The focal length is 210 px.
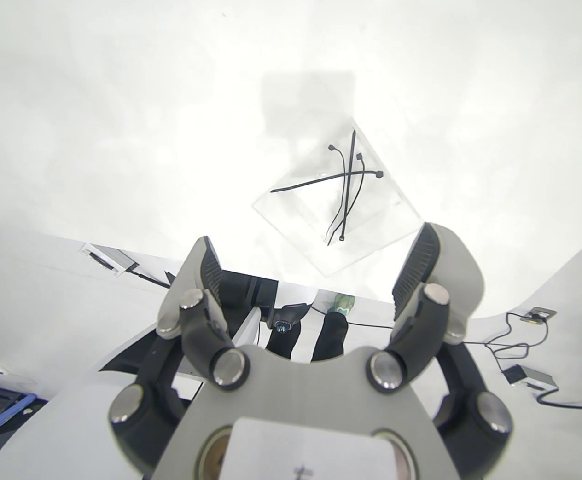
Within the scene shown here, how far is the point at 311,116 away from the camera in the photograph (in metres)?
0.148

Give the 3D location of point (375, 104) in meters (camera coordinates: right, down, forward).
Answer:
(0.061, -0.098, 0.134)

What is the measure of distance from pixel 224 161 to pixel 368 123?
0.126 m

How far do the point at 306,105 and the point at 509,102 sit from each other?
0.138 m

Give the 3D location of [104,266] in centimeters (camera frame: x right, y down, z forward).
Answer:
(-112.4, 15.0, 138.5)

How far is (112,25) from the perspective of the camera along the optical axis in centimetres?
14.2

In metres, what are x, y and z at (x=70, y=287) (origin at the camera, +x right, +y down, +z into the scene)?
(-1.593, 0.334, 1.695)

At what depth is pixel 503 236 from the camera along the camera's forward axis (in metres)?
0.170

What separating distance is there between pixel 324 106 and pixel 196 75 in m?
0.098

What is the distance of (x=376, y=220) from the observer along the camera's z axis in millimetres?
186

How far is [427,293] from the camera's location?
0.236 feet

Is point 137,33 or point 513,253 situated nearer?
point 137,33

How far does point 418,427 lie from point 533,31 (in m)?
0.205

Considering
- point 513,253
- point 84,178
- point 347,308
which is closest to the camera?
point 513,253

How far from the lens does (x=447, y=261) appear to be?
7.8 centimetres

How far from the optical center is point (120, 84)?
0.165 metres

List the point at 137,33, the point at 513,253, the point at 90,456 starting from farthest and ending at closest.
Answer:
the point at 90,456 > the point at 513,253 > the point at 137,33

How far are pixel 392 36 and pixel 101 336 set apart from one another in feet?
9.138

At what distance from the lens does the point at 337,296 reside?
1241mm

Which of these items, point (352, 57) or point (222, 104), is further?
point (222, 104)

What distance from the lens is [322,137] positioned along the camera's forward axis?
0.155 meters

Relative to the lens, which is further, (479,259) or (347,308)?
(347,308)

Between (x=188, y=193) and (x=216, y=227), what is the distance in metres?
0.044
